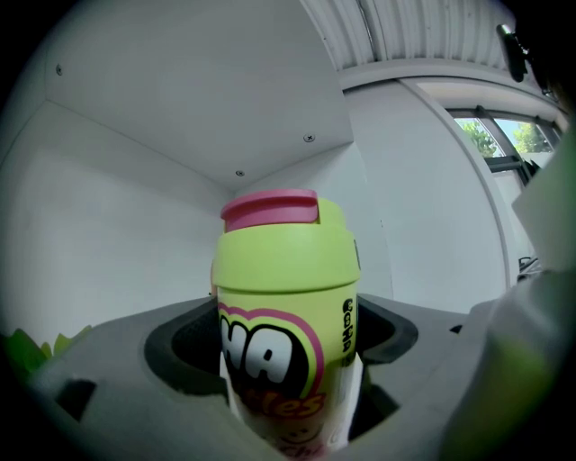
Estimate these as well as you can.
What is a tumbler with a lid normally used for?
It is used for carrying and drinking beverages without spilling them.

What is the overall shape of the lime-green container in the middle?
Roughly cylindrical.

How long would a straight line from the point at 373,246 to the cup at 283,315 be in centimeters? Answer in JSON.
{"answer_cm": 12.4}

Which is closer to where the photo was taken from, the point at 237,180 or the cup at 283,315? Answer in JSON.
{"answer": "cup at 283,315"}

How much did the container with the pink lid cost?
Can't tell from the photo.

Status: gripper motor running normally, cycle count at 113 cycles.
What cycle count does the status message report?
113 cycles.

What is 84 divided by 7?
84 divided by 7 is 12.

